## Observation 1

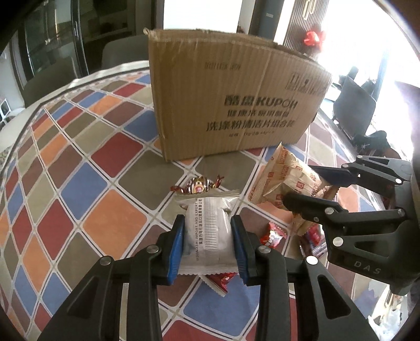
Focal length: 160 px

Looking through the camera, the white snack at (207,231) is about 9.9 cm away.
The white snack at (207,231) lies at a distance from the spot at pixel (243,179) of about 12.5 cm.
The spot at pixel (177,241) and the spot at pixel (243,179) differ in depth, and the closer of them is the spot at pixel (177,241).
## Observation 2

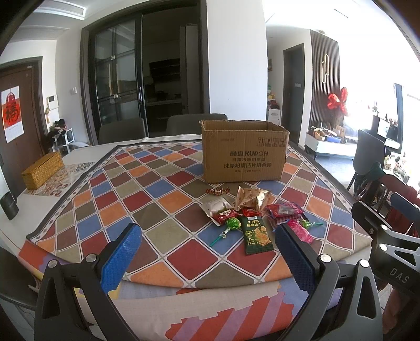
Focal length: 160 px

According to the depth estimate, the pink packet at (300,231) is 25.5 cm from the camera.
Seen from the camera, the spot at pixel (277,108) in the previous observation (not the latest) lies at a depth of 17.1 cm.
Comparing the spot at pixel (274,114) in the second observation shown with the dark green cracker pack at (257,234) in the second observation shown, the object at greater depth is the spot at pixel (274,114) in the second observation shown.
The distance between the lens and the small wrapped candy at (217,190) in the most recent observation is 40.0 cm.
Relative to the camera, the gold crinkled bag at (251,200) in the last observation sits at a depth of 33.6 cm.
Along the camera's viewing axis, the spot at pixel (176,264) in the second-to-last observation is 7.7 cm out.
